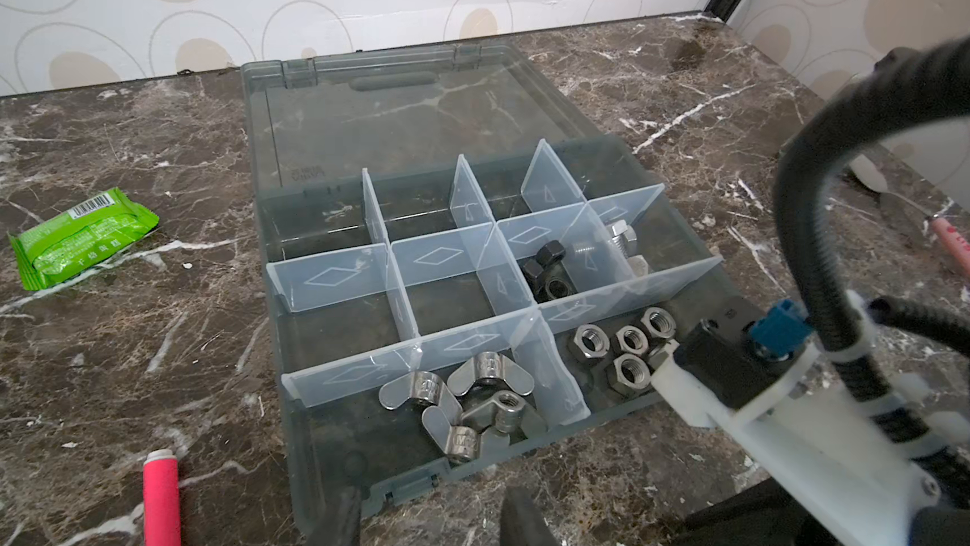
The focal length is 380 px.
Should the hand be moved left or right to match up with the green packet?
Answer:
left
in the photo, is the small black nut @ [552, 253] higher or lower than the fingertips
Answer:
higher
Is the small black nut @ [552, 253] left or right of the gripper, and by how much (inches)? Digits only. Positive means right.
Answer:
+3.8
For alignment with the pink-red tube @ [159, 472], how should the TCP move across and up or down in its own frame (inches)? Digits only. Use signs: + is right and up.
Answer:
[-5.6, -3.3]
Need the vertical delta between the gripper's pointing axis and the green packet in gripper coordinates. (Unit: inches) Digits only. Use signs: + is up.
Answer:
+0.3
